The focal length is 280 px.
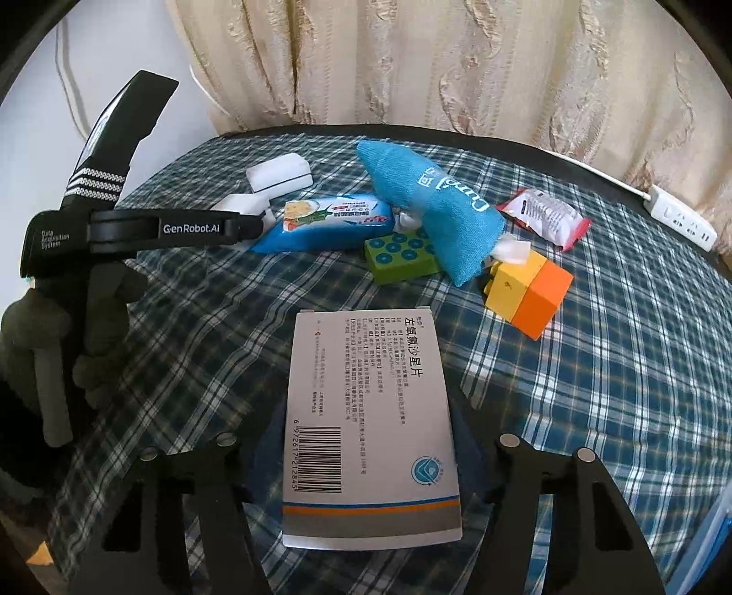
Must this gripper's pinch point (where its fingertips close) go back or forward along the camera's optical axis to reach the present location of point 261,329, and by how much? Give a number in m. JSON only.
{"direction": "forward", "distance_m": 0.026}

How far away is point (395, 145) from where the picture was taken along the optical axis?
157 millimetres

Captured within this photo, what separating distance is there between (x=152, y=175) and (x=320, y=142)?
0.396 metres

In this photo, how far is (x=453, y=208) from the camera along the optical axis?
0.136 metres

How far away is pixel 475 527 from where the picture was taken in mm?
84

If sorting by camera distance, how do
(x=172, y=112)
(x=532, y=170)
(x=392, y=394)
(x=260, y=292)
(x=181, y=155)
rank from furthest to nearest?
(x=181, y=155) → (x=172, y=112) → (x=532, y=170) → (x=260, y=292) → (x=392, y=394)

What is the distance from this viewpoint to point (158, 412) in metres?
0.124

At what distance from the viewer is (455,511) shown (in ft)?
0.237

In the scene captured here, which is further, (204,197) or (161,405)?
(204,197)

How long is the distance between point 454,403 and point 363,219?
0.439 feet

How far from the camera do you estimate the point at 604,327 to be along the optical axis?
0.136m

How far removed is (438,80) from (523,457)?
0.448 metres

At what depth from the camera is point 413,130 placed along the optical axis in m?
0.370

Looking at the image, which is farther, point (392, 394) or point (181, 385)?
point (181, 385)

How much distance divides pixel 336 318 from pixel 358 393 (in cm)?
3.7

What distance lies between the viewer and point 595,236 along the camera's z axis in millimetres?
196

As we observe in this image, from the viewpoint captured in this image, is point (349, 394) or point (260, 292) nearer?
point (349, 394)

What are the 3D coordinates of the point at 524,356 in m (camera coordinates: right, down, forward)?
(0.084, 0.025, 0.132)

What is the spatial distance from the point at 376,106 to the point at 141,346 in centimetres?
44.9

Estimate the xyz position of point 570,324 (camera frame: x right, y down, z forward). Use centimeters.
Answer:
(12.6, 0.9, 14.1)

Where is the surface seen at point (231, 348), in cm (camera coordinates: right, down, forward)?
(-7.8, 2.2, 14.8)

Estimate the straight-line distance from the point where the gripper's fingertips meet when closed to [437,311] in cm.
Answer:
5.9

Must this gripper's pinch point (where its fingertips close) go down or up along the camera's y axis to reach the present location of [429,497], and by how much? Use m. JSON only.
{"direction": "down", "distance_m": 0.025}

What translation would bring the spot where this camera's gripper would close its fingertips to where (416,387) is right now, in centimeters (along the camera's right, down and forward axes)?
(1.8, -0.7, -2.6)

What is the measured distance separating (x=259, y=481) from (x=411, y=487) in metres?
0.049

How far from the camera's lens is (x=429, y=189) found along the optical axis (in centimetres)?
14.4

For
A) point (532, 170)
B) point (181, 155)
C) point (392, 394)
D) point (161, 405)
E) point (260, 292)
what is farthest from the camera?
point (181, 155)
